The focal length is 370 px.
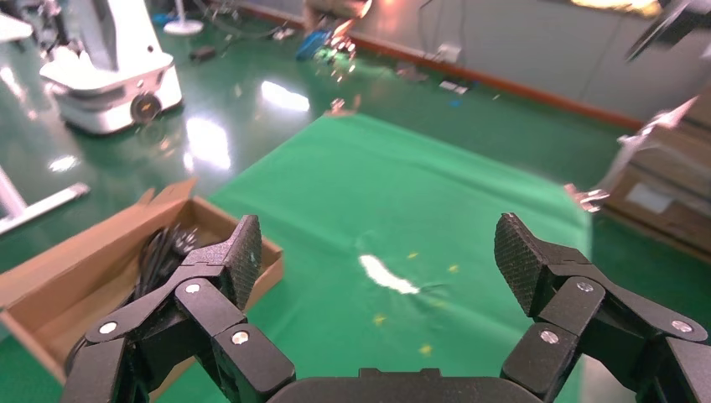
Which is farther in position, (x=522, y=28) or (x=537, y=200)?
(x=522, y=28)

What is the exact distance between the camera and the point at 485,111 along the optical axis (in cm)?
259.9

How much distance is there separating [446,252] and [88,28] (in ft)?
6.713

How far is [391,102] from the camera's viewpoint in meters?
2.576

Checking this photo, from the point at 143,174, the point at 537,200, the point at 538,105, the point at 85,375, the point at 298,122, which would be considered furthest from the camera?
the point at 538,105

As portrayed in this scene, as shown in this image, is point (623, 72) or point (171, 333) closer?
point (171, 333)

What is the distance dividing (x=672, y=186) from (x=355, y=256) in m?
1.697

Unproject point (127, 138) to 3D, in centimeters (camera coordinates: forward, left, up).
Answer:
(192.9, 121.8, 35.7)

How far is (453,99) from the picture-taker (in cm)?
269.5

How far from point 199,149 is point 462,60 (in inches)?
87.71

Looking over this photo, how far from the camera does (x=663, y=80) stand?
7.654 ft

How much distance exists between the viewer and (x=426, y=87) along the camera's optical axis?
2811mm

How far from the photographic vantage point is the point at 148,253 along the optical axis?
489mm

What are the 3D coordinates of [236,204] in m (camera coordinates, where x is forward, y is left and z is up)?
(0.603, 0.198, 0.003)

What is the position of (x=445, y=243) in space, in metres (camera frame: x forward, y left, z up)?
(0.579, -0.141, -0.060)

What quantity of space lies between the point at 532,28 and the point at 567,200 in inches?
97.84

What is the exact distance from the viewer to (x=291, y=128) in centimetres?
221.2

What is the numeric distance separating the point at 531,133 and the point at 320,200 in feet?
7.262

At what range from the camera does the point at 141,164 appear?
179.4 centimetres

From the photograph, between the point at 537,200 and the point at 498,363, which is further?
the point at 537,200

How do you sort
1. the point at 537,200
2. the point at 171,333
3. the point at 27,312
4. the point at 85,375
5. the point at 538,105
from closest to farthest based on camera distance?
the point at 85,375 → the point at 171,333 → the point at 27,312 → the point at 537,200 → the point at 538,105

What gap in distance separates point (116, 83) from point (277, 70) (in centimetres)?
123.8

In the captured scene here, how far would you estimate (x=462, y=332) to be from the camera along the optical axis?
1.535ft
